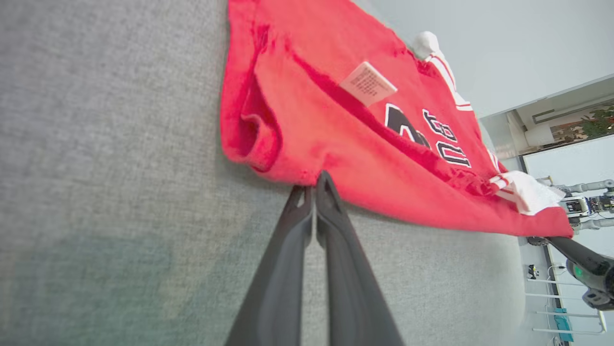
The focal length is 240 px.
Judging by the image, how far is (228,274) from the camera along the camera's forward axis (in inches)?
4.10

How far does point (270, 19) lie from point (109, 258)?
15.2 cm

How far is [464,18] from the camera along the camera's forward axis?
0.604m

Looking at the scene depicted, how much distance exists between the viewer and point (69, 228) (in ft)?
0.247

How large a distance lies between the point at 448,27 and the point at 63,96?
0.817 metres

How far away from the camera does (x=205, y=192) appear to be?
0.344 feet

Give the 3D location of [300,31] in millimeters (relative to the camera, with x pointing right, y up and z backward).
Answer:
(-5, 96, -167)

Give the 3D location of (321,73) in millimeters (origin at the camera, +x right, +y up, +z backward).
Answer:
(10, 64, -162)

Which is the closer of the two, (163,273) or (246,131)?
(163,273)

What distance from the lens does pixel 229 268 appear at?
105mm

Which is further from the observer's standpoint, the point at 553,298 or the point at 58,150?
the point at 553,298

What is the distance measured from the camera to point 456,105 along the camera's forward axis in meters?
0.342

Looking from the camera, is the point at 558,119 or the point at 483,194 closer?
the point at 483,194

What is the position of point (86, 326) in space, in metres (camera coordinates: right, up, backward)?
(-0.074, -0.054, -0.073)

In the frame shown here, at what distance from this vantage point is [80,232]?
0.252 ft

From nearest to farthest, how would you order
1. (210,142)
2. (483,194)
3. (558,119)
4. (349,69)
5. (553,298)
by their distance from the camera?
(210,142) → (349,69) → (483,194) → (553,298) → (558,119)

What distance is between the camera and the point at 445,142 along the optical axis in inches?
10.89

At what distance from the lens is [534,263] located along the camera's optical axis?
2108mm

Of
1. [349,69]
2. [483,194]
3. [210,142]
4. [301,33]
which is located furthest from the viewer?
[483,194]

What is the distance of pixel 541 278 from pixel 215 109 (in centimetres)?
314.8

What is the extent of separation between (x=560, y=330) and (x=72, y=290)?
134.93 inches

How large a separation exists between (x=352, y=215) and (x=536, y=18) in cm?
83.5

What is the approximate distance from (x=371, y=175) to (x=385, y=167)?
2.0 centimetres
